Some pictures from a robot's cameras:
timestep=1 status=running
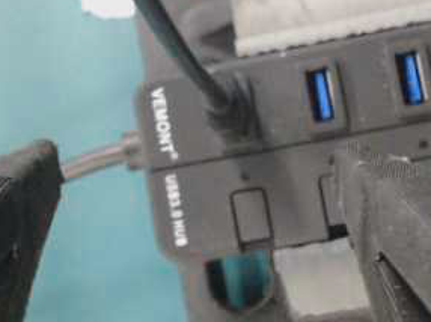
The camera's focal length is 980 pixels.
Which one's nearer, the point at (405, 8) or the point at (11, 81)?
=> the point at (405, 8)
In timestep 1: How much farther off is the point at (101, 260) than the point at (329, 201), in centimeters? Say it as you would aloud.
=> six centimetres
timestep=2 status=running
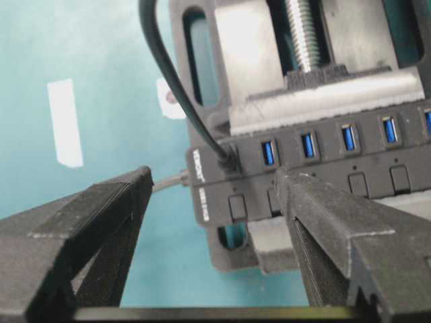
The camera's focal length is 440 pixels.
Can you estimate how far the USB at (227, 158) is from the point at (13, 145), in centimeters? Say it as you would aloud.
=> eighteen centimetres
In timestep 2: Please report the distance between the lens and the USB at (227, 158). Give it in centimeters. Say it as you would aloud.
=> twenty-one centimetres
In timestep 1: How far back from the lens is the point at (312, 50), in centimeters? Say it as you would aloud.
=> twenty-three centimetres
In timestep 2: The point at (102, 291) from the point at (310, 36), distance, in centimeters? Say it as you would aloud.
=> nineteen centimetres
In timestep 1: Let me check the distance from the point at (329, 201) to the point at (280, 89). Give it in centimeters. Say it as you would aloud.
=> three centimetres
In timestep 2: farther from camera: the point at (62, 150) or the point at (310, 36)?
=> the point at (62, 150)
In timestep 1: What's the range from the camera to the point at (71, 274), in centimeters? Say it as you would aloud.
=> twenty-nine centimetres
